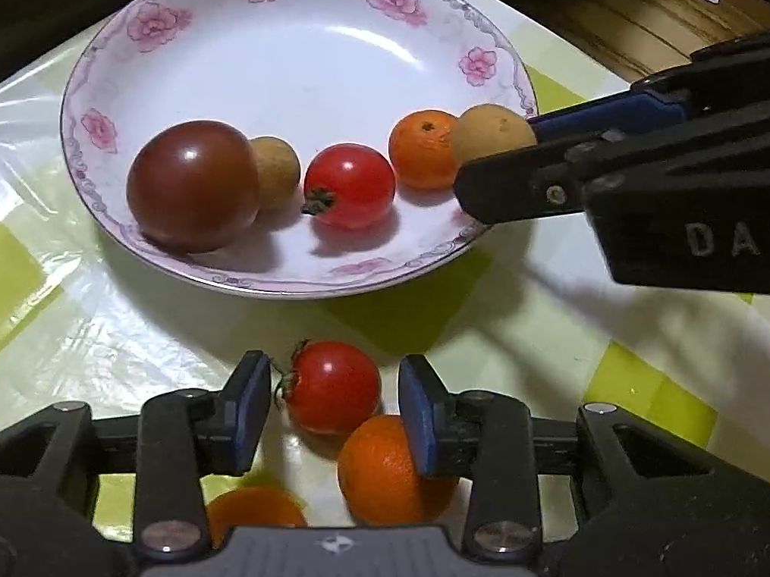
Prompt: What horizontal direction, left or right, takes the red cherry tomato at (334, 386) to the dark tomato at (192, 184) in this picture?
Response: left

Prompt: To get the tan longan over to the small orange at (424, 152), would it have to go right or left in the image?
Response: right

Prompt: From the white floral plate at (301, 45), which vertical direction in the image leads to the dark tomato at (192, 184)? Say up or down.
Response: down

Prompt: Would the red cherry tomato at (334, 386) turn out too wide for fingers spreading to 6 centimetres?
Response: No

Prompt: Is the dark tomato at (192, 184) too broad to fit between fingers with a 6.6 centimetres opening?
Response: No

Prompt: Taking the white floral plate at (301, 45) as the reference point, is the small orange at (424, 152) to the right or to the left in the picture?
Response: right

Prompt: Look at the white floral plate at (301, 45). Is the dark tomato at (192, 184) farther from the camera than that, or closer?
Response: closer

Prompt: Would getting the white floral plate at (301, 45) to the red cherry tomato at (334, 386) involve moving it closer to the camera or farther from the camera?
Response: closer

